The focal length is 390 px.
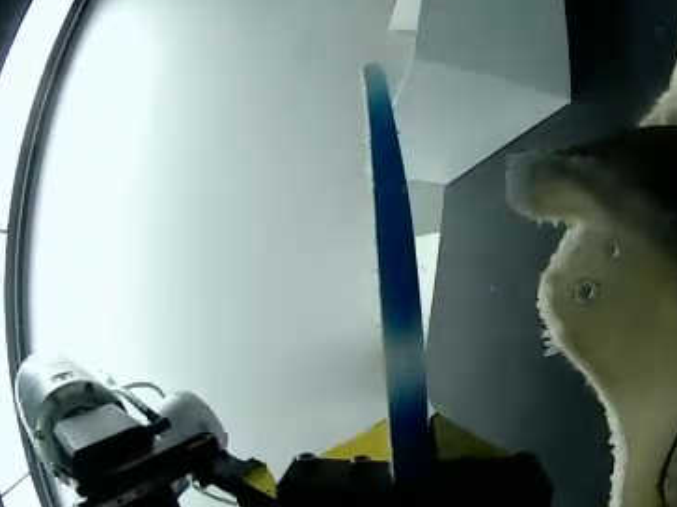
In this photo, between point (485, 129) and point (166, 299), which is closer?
point (485, 129)

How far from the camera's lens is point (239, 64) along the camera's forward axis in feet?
4.92

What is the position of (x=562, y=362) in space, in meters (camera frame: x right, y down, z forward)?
(0.167, 0.082, 0.254)

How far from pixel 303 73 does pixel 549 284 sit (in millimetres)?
1577

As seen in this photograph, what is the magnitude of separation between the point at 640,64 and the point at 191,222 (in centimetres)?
155.5

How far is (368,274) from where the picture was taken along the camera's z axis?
152.9cm

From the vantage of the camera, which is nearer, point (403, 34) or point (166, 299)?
point (403, 34)

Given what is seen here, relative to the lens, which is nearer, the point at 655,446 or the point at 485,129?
the point at 655,446

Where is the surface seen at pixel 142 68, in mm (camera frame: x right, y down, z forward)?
(-943, -848, 1513)

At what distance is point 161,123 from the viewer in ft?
4.97

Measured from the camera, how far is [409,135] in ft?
1.43

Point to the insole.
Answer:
(398, 358)

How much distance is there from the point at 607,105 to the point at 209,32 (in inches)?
68.45

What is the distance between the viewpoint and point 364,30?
1.47 meters

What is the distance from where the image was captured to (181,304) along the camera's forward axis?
4.985 feet

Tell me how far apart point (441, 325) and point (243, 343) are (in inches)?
43.41

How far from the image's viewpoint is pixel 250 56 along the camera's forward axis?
1498 mm

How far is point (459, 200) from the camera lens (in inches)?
22.20
